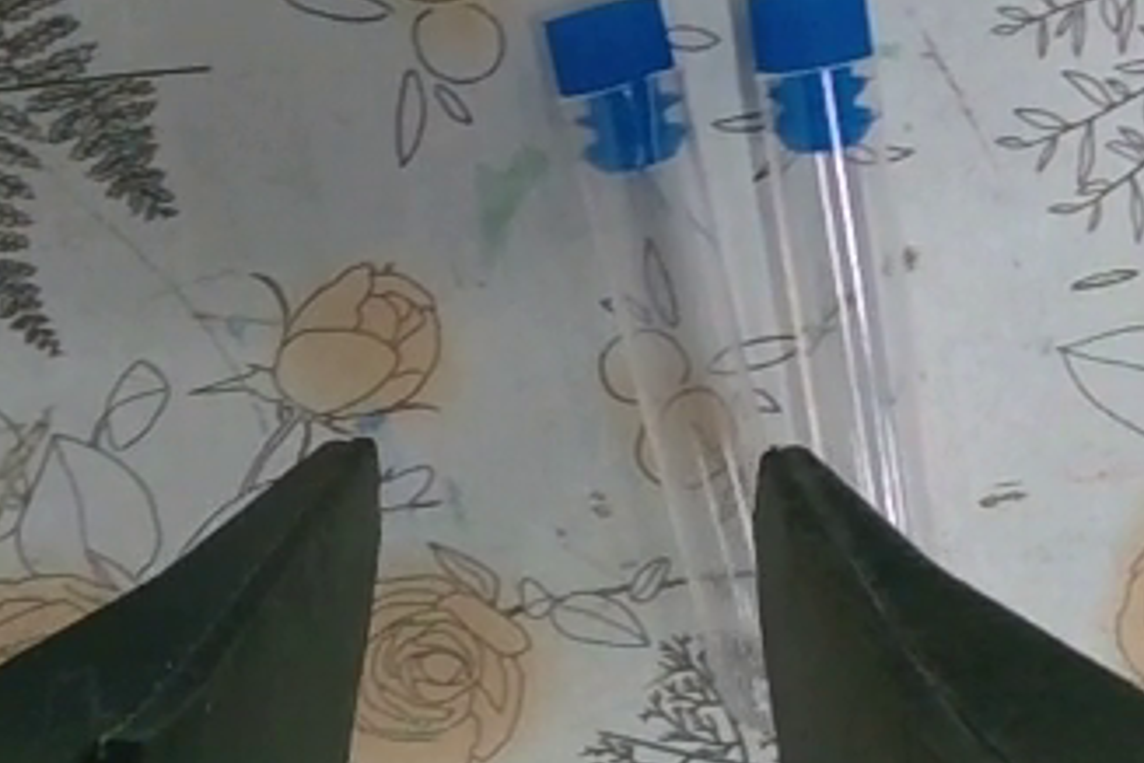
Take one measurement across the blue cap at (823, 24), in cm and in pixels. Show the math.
Physical size ≈ 1.2 cm
Edges: (751, 34), (869, 18)
Size in the image = sqrt((869 - 751)^2 + (34 - 18)^2) = 119 px
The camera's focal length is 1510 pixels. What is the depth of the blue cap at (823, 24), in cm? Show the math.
Depth = focal length * physical size / size in the image = 1510 * 1.2 / 119 = 15.2 cm
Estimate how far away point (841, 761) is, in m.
0.097
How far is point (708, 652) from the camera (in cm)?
17.8
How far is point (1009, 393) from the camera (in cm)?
17.7
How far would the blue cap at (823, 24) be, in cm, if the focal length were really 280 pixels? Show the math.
Depth = focal length * physical size / size in the image = 280 * 1.2 / 119 = 2.8 cm
